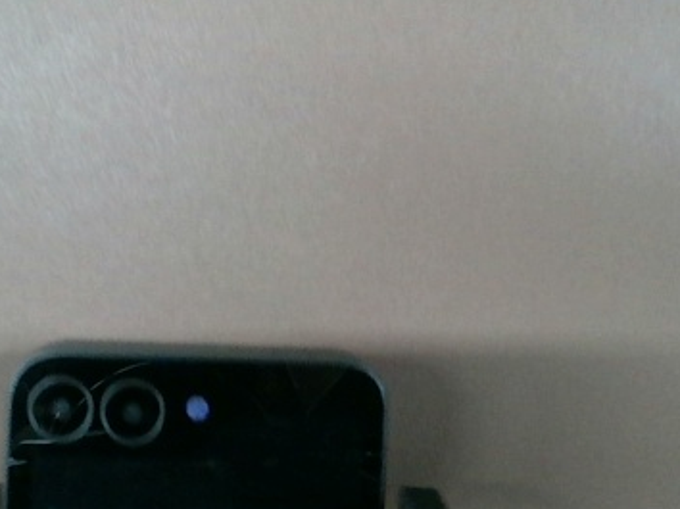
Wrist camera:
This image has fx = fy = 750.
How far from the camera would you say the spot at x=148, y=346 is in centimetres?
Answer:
Around 14.9 centimeters.
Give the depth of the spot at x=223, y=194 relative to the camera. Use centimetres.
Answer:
Around 15.2 centimeters.
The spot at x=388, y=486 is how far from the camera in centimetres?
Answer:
Around 16.0 centimeters.
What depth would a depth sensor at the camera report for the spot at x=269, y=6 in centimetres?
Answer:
Around 15.3 centimeters.
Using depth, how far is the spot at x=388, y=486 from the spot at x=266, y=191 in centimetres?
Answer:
Around 6.7 centimeters.
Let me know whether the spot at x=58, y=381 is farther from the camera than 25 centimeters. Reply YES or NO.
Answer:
NO.
